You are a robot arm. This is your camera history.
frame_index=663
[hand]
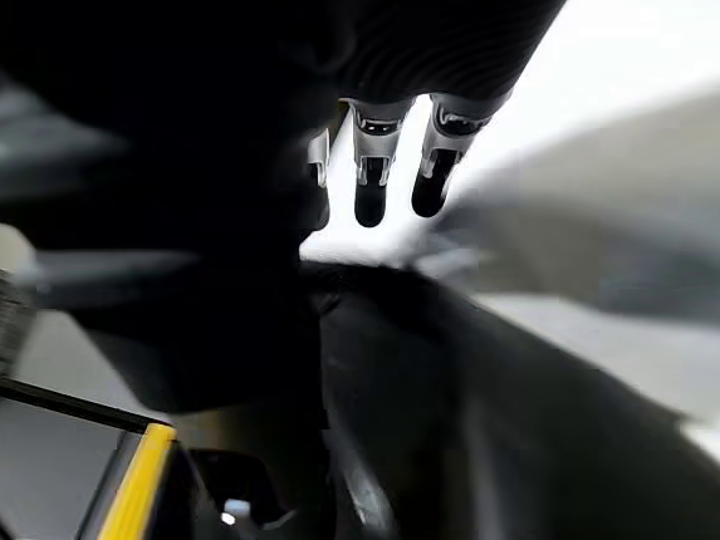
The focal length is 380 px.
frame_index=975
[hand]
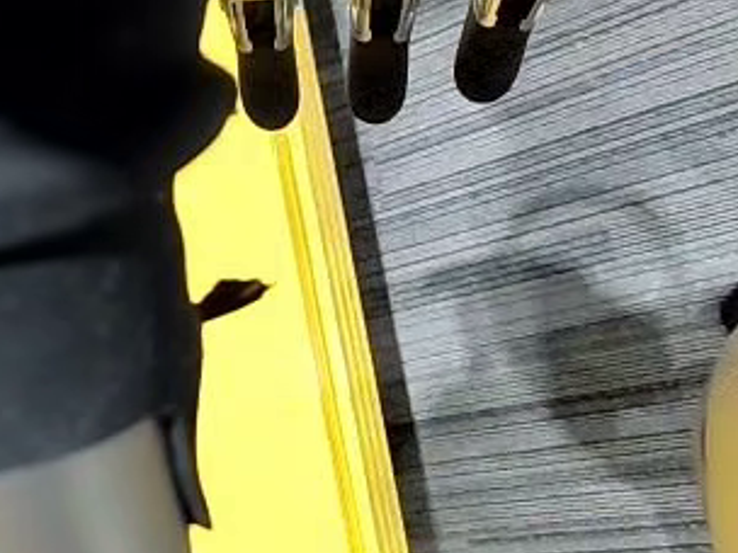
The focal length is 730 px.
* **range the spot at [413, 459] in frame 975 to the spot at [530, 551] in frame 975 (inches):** 4.4
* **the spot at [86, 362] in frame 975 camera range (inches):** 2.5
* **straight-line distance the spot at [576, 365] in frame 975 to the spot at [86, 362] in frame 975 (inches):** 21.4
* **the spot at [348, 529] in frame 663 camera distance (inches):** 3.1
